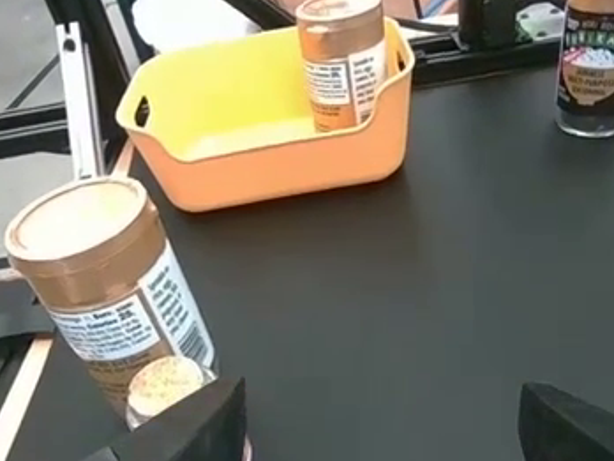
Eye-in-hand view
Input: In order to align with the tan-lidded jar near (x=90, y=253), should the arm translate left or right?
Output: Left.
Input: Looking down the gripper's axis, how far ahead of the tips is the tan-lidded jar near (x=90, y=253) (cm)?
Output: 11.1 centimetres.
